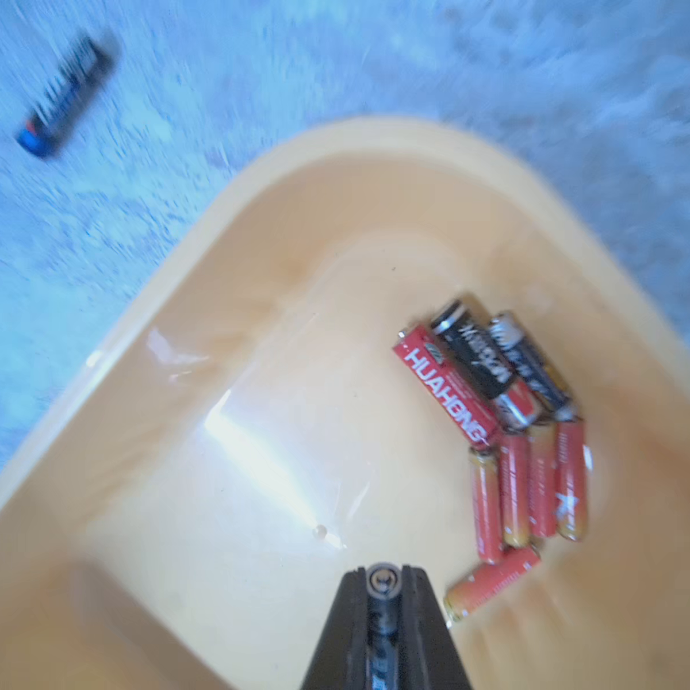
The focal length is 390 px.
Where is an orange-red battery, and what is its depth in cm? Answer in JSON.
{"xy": [515, 444], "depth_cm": 14.2}
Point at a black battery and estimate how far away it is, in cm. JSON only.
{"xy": [522, 353], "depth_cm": 13.4}
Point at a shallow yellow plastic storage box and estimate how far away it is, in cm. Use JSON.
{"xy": [243, 458], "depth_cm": 16.1}
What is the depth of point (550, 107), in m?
0.135
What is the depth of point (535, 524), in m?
0.149
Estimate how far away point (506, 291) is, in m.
0.142
